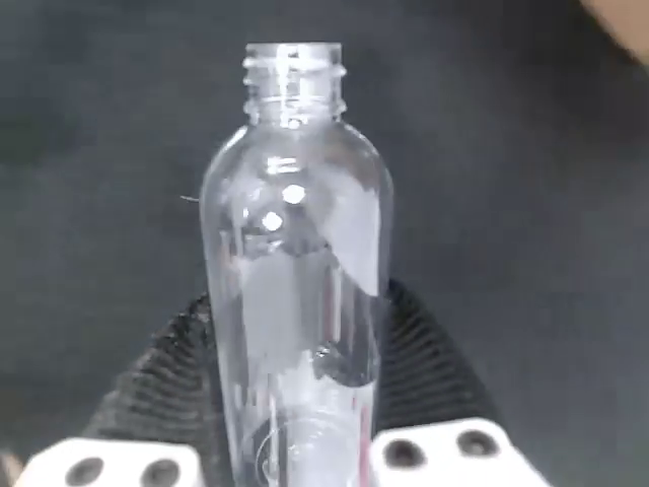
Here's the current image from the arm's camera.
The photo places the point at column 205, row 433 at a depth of 8.4 cm.
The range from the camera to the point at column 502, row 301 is 15.5 cm.
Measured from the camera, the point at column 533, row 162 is 13.5 cm away.
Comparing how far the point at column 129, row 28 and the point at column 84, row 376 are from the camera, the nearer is the point at column 129, row 28.
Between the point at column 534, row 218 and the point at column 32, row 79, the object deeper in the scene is the point at column 534, row 218.
